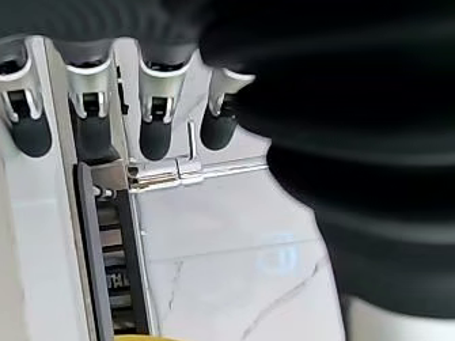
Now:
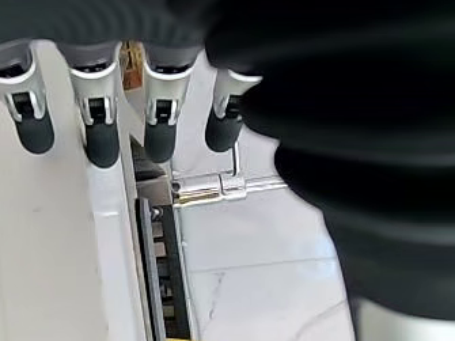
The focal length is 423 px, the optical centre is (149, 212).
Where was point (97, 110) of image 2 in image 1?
moved
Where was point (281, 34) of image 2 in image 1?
on the gripper
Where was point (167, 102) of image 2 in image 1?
on the gripper
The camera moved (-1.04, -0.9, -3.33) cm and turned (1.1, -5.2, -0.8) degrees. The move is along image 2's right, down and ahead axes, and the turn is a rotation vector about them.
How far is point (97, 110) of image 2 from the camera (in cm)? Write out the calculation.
Same point in image 1: it moved, so can't triangulate
Estimated depth ≈ 15.9 cm
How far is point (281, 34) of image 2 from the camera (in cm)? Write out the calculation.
Same point in image 1: it moves with the camera, so can't triangulate
Estimated depth ≈ 5.9 cm
